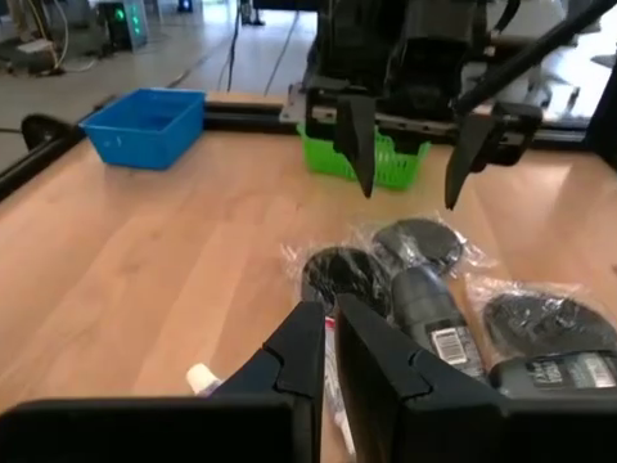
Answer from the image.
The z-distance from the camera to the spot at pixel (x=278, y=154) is 0.565 m.
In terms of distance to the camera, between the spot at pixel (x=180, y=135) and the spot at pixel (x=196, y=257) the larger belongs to the spot at pixel (x=180, y=135).
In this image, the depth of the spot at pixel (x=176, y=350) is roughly 0.299 m.
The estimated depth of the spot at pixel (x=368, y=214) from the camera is 0.452 m.
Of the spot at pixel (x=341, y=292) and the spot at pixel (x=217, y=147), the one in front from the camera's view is the spot at pixel (x=341, y=292).
